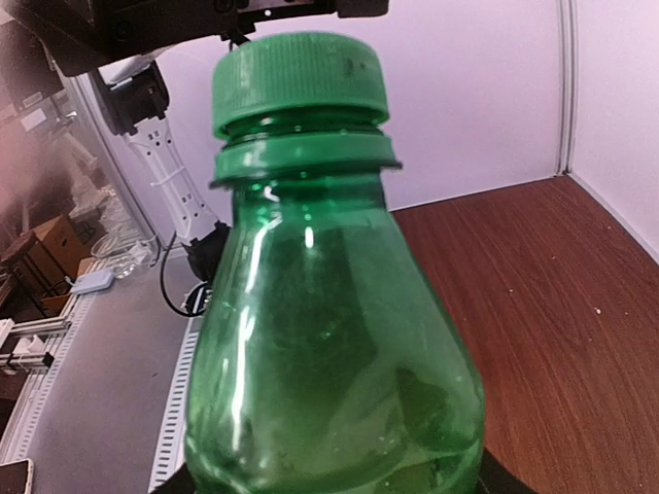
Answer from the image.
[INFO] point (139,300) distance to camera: 0.67 m
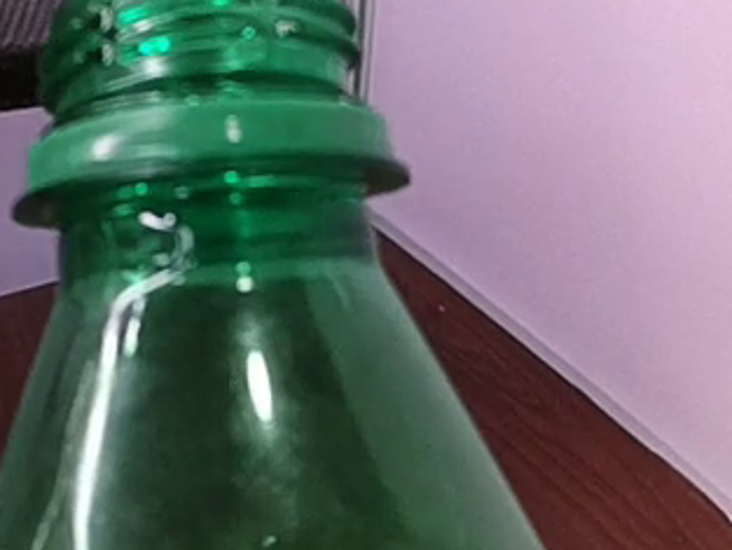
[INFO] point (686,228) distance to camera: 0.56 m
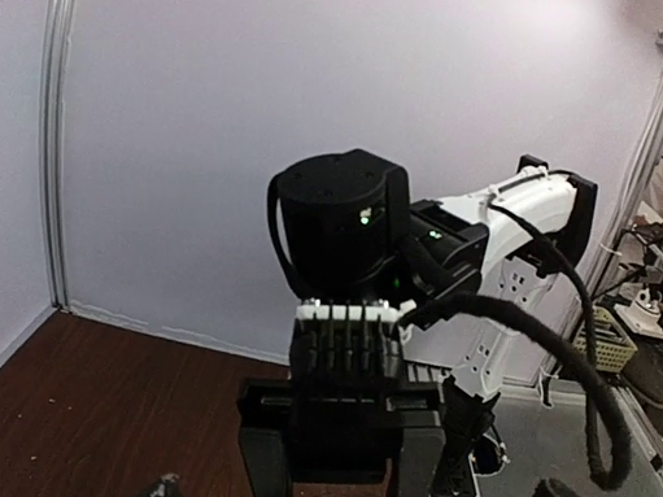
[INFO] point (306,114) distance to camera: 0.65 m
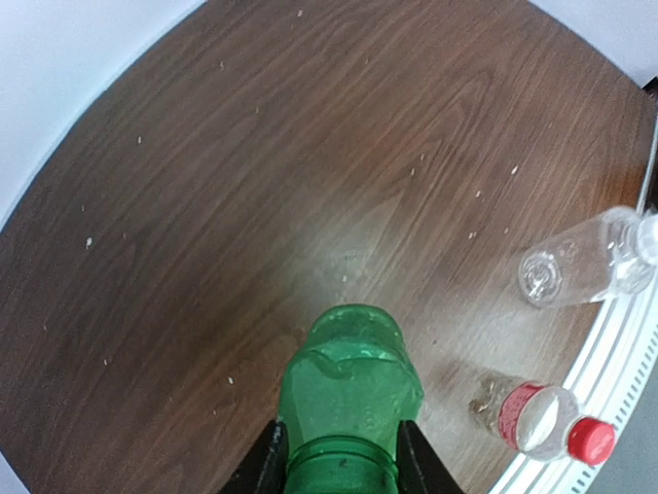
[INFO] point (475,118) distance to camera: 0.37 m
